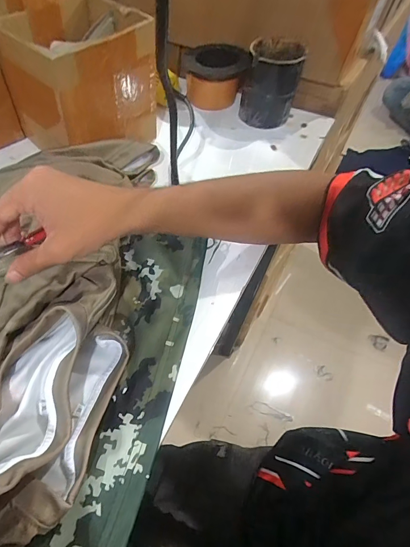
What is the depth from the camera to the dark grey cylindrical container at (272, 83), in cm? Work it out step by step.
Edges: (279, 38), (262, 129)
Real size across the view ≈ 14.5 cm
Size in pixels = √((279 - 262)² + (129 - 38)²) = 93 px
Focal length ≈ 350 px
Depth = focal length · real size / size in pixels = 350 · 14.5 / 93 = 54.6 cm
